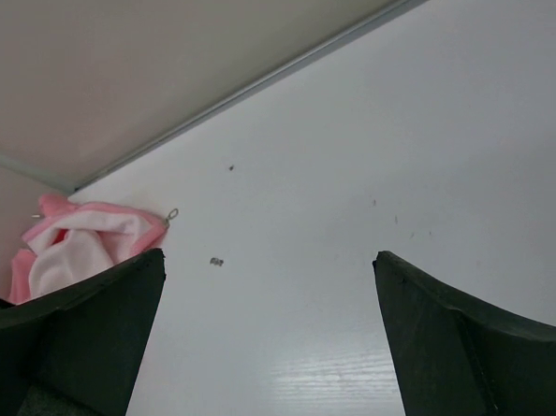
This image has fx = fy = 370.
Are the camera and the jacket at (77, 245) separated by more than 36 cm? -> yes
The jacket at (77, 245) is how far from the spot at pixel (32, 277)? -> 12 cm
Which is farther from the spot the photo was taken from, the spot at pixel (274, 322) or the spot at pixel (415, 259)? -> the spot at pixel (274, 322)
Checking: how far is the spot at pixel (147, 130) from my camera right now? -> 83 cm
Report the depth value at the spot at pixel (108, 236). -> 71 cm
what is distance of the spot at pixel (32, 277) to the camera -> 71 cm
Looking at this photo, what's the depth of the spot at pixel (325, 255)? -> 47 cm
